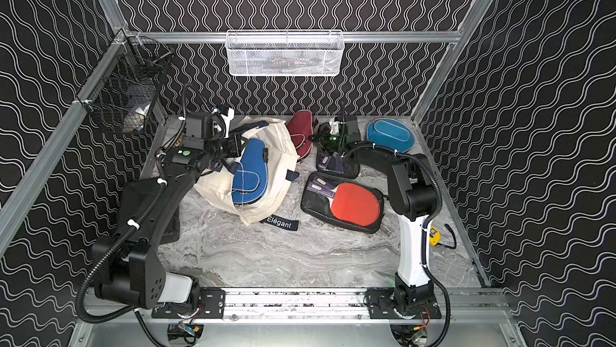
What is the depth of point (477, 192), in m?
0.879
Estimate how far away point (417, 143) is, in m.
1.139
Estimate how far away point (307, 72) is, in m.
0.928
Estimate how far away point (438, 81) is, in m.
1.079
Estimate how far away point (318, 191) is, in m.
0.954
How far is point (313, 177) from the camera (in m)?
1.008
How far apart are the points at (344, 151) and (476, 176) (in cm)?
46.2
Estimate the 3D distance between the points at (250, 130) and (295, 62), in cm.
33.7
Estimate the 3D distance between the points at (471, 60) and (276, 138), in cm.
72.8
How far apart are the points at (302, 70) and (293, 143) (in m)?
0.256
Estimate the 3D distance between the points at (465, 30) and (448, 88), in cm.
22.5
